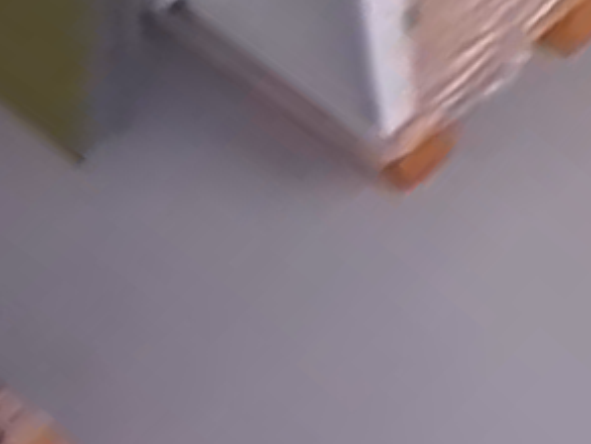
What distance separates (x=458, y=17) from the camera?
170.3 centimetres

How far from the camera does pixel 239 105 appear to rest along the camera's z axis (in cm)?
201.2

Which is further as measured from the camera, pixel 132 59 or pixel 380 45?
pixel 132 59

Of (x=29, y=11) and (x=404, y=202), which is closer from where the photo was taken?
(x=29, y=11)

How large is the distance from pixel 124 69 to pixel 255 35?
0.591ft

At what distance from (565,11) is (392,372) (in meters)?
0.617

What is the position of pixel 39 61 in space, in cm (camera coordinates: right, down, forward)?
(-28.7, -18.1, 165.4)

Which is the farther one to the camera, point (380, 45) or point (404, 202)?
point (404, 202)

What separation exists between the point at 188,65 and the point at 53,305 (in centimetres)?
39.6

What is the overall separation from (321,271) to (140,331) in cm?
27.6

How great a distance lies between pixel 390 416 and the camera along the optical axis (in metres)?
2.157

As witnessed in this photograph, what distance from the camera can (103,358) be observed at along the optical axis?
2.096 meters

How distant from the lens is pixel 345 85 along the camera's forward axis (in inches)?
80.33

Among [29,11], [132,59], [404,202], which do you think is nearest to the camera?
[29,11]

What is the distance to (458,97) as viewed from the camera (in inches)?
70.20

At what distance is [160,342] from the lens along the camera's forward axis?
6.915ft

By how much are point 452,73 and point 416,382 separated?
1.905 ft

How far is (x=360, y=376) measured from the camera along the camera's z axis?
214.9 centimetres

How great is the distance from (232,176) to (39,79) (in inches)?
18.32

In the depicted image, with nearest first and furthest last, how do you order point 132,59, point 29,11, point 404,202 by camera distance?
point 29,11
point 132,59
point 404,202

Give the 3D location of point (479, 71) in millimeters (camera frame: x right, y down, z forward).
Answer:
(230, -189, 1785)

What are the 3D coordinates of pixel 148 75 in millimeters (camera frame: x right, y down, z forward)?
(-197, -197, 1961)

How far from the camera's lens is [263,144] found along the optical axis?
80.87 inches
